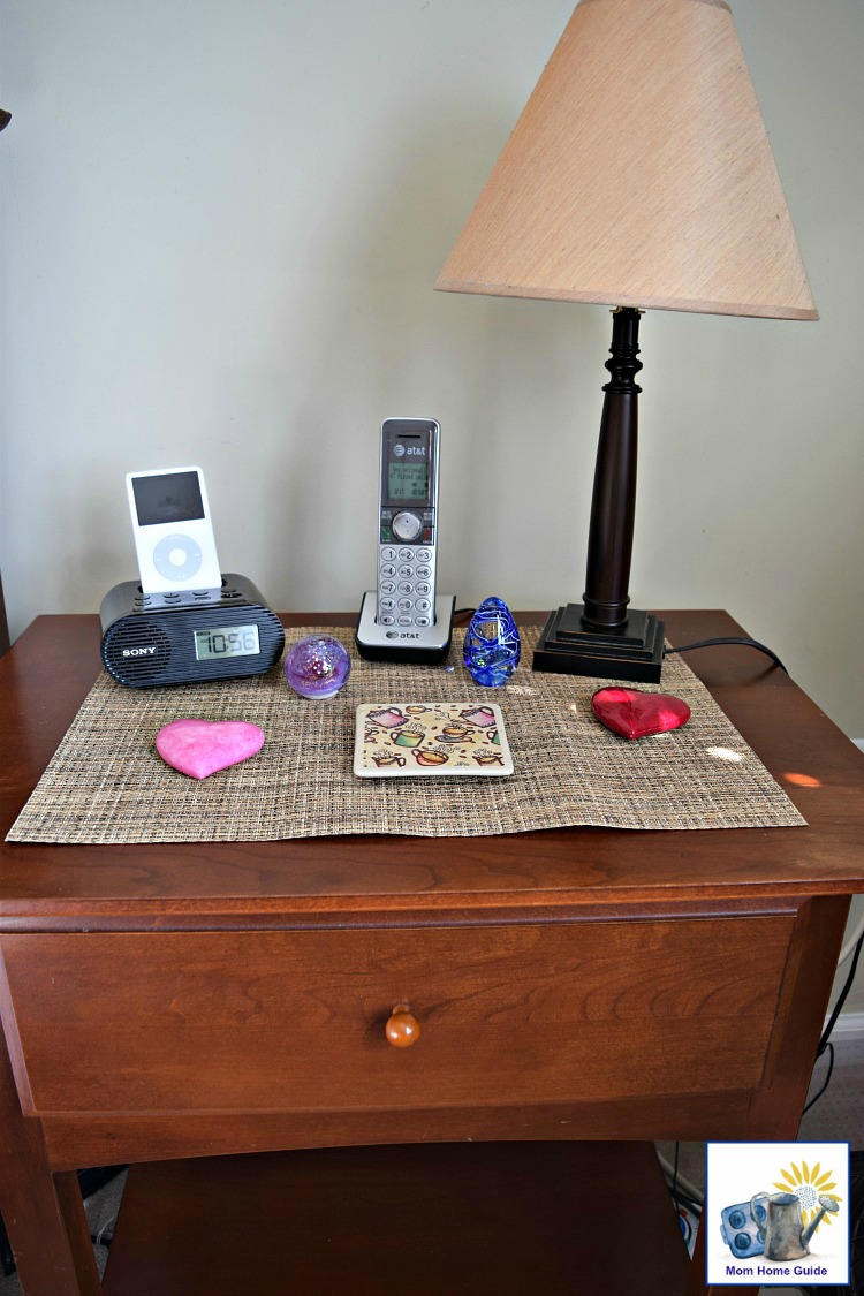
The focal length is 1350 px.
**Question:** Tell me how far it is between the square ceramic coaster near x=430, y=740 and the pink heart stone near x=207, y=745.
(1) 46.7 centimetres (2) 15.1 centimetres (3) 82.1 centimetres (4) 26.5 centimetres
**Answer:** 2

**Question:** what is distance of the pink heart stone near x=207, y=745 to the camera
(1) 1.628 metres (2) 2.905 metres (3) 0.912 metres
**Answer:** 3

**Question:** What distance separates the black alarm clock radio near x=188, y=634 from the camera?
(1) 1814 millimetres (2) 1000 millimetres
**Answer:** 2

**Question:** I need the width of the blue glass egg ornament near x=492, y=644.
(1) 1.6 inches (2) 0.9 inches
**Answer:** 1

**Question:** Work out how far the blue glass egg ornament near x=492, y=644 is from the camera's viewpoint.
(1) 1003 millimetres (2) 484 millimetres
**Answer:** 1

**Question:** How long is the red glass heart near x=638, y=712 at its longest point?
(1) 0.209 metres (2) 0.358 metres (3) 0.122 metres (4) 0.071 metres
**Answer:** 4

